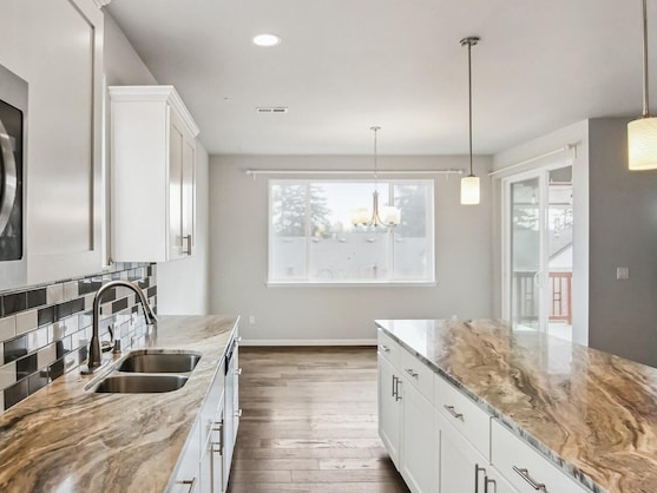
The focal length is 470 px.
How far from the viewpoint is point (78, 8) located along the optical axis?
134cm

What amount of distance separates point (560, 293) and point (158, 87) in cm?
512

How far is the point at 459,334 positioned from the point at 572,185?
3126mm

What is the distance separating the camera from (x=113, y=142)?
95.9 inches

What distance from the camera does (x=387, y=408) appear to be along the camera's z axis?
9.87 feet

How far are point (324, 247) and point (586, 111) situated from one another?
3.54 meters

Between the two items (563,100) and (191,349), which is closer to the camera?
(191,349)

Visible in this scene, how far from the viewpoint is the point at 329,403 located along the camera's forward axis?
4.22 metres

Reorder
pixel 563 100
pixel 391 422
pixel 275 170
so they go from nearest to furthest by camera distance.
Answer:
pixel 391 422 → pixel 563 100 → pixel 275 170

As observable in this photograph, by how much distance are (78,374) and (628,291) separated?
5.07 m

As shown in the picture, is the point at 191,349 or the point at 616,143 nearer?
the point at 191,349

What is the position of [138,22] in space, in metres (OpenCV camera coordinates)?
(-1.05, -1.24, 2.58)

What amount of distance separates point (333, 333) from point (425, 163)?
8.97 ft

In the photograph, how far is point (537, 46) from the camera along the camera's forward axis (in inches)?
117

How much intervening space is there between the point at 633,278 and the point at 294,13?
438cm

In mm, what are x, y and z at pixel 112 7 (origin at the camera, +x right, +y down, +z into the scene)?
(-1110, -1227, 2385)

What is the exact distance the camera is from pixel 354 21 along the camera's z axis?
102 inches

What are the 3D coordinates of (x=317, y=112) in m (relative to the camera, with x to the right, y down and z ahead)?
(-0.10, -1.26, 4.42)

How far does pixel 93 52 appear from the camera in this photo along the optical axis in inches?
57.4

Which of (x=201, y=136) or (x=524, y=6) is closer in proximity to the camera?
(x=524, y=6)

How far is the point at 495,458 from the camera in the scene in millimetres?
1569

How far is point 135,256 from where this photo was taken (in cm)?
243

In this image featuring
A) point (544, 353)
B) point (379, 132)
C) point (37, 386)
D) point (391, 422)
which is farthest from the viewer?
point (379, 132)
